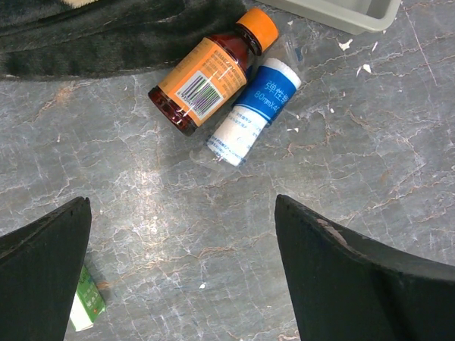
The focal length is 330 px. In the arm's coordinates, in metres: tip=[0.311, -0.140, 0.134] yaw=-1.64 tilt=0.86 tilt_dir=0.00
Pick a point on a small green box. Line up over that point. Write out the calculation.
Small green box: at (87, 308)
Going straight down, the gripper lands at: (193, 181)
Offset right in the image ≈ -0.081 m
Offset up in the image ≈ -0.097 m
Image right, in the arm's axes = (cos(yaw), sin(yaw)) = (cos(-1.64), sin(-1.64)) = (-0.069, -0.998)
Image up, in the arm's axes = (-sin(yaw), cos(yaw)) = (0.998, -0.069)
Move = offset right × image right + offset up × image up = -0.081 × (-0.069, -0.998) + (-0.097) × (0.998, -0.069) = (-0.091, 0.088) m
Goal = tip + move = (0.311, -0.140) + (-0.091, 0.088) = (0.220, -0.052) m
Distance to move = √((-0.091)² + 0.088²) = 0.127 m
Lined up to begin with (within 0.02 m)? 0.127 ≥ 0.02, so no
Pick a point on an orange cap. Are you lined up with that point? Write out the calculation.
Orange cap: at (255, 20)
Going straight down, the gripper lands at: (193, 181)
Offset right in the image ≈ 0.045 m
Offset up in the image ≈ 0.115 m
Image right, in the arm's axes = (cos(yaw), sin(yaw)) = (cos(-1.64), sin(-1.64)) = (-0.069, -0.998)
Image up, in the arm's axes = (-sin(yaw), cos(yaw)) = (0.998, -0.069)
Move = offset right × image right + offset up × image up = 0.045 × (-0.069, -0.998) + 0.115 × (0.998, -0.069) = (0.112, -0.053) m
Goal = tip + move = (0.311, -0.140) + (0.112, -0.053) = (0.423, -0.193) m
Distance to move = √(0.112² + (-0.053)²) = 0.124 m
Lined up (within 0.02 m)? 0.124 ≥ 0.02, so no
